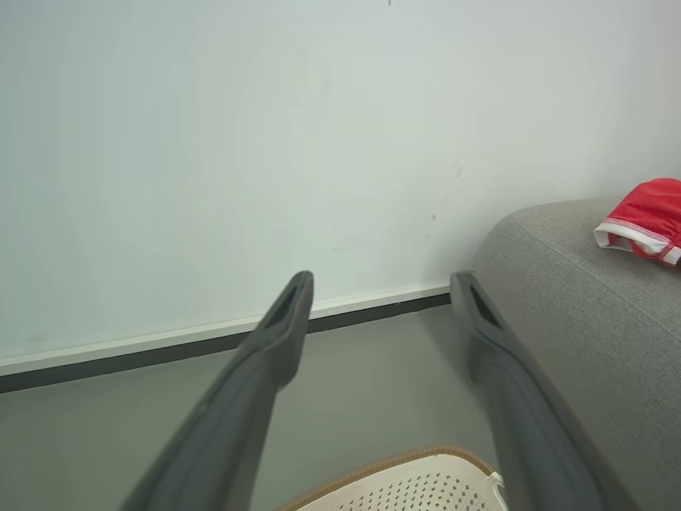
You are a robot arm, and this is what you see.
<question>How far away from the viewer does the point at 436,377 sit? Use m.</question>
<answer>0.644 meters</answer>
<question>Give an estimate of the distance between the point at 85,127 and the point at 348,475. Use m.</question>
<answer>0.511 meters</answer>
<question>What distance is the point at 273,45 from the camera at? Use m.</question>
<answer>0.450 meters</answer>
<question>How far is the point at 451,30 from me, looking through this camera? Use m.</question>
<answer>0.497 meters</answer>
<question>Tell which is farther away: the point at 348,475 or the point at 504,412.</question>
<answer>the point at 348,475</answer>
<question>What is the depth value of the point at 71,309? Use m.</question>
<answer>0.544 meters</answer>
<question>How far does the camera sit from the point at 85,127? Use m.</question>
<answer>0.437 meters</answer>
